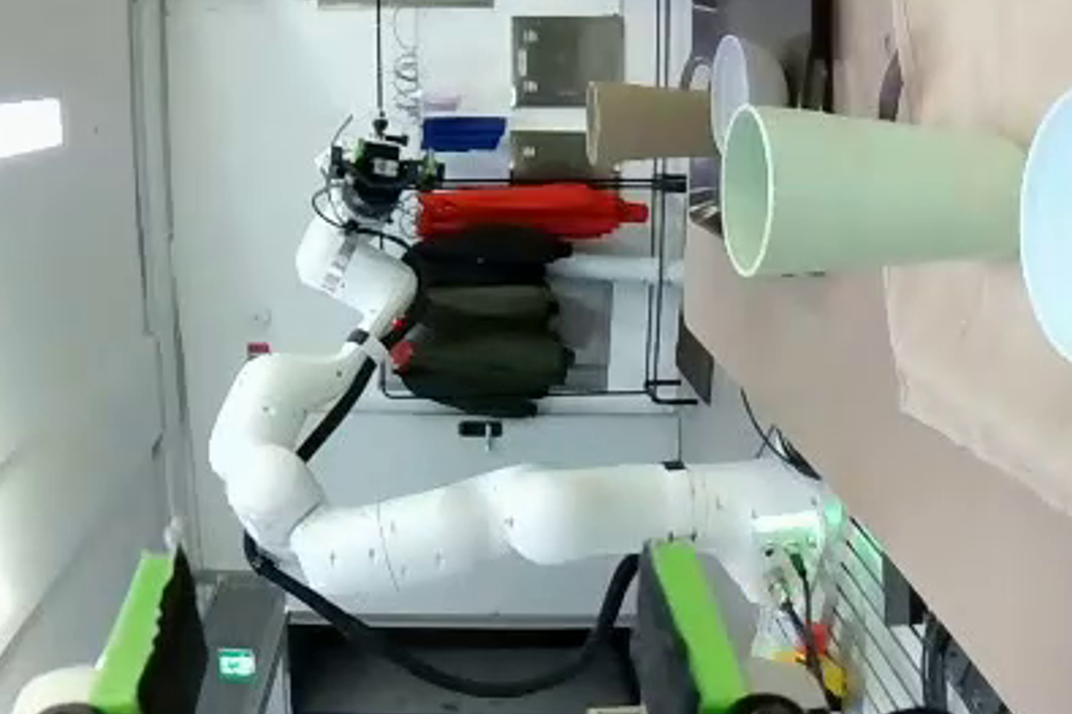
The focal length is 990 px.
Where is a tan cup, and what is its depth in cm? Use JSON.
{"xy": [636, 123], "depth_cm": 95.2}
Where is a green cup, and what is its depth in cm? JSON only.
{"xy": [829, 191], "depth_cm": 42.9}
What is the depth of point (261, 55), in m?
4.481
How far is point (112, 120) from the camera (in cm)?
397.5
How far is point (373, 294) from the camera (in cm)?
135.1
